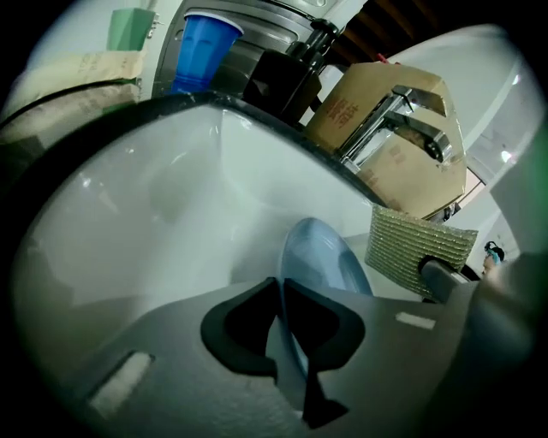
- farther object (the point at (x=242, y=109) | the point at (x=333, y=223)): the point at (x=333, y=223)
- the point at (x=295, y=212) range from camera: 9 inches
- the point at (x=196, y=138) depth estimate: 4 inches
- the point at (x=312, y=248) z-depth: 6 inches
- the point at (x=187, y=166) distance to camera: 4 inches
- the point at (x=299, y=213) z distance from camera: 9 inches
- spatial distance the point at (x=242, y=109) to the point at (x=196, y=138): 2 inches
